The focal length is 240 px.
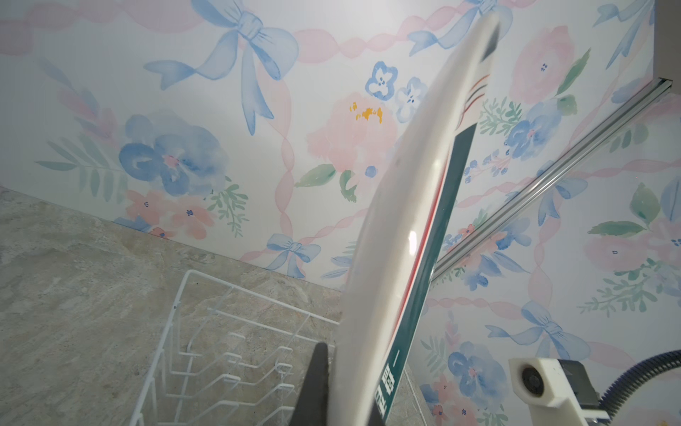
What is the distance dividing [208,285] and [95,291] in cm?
15.5

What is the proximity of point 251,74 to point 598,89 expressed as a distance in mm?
810

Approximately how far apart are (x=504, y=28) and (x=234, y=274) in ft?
2.254

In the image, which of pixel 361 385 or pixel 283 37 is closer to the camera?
pixel 361 385

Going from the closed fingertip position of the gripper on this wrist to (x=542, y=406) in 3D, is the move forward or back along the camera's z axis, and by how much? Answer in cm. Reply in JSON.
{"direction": "forward", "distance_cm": 9.6}

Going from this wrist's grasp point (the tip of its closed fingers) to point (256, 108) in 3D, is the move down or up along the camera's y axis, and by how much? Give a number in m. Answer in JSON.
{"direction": "up", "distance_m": 0.220}

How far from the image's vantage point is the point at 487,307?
0.710m

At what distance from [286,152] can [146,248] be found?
0.291 metres

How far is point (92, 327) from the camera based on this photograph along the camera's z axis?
11.79 inches

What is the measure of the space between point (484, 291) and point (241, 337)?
69.5 cm

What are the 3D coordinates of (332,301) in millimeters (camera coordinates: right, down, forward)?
(-9, 221, 685)

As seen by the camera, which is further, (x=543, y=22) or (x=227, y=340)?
(x=543, y=22)

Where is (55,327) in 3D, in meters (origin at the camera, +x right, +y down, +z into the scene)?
(-0.328, 0.118, 0.278)

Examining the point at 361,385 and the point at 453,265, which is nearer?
the point at 361,385

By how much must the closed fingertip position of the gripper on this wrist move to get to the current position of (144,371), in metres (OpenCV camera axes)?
(-0.245, 0.132, 0.211)

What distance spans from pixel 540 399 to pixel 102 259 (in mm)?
547

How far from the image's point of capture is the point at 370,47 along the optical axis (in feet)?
1.279

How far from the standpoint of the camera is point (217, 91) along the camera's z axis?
362 mm

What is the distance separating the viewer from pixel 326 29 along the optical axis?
1.177 ft

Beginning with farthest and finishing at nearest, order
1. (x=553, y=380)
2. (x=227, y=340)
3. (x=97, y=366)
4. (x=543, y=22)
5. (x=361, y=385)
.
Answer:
(x=543, y=22), (x=227, y=340), (x=97, y=366), (x=553, y=380), (x=361, y=385)

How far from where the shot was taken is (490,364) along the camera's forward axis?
0.659 meters

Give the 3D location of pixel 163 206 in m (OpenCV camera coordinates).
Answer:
(-0.315, -0.021, 0.437)

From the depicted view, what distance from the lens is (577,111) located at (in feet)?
1.979

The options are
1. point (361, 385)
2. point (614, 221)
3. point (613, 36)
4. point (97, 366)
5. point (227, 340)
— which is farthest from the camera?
point (614, 221)

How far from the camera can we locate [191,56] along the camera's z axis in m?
0.330

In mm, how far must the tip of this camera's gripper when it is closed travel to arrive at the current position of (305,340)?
473

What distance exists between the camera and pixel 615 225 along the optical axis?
1.907 ft
